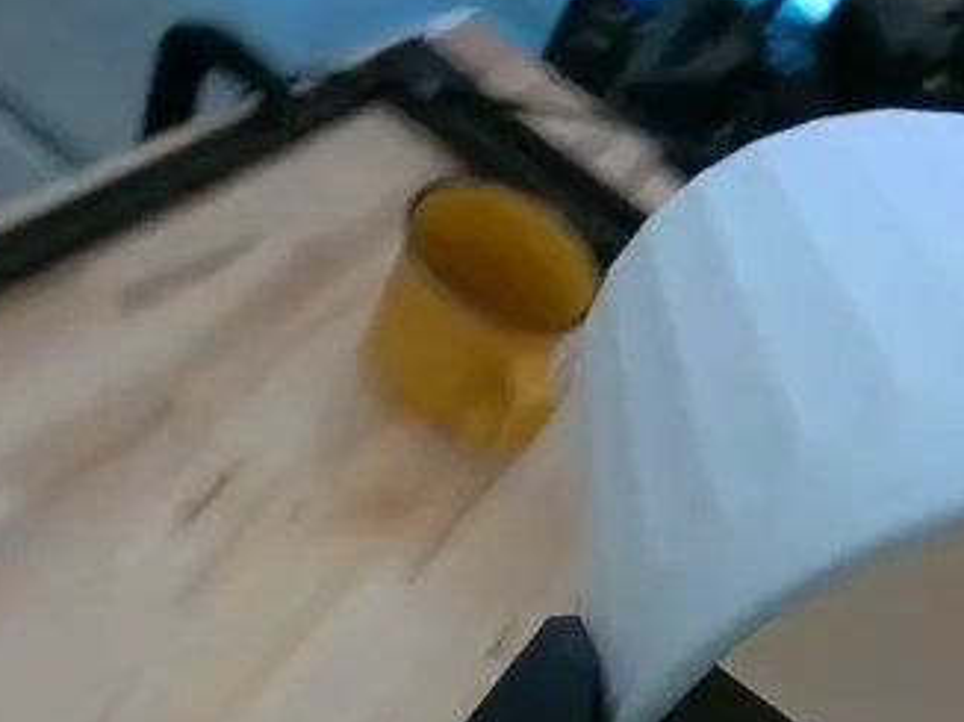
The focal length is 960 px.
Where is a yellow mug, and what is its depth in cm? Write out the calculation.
Pixel: (443, 366)
Edge pixels: (440, 424), (522, 197)
Span in the image = sqrt((522 - 440)**2 + (424 - 197)**2) = 241 px
Actual span ~ 13.7 cm
Distance from the camera = focal length * actual span / span in the image = 960 * 13.7 / 241 = 54.6 cm
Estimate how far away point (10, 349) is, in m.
0.46
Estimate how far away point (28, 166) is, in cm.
160.3
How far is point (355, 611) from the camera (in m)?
0.45
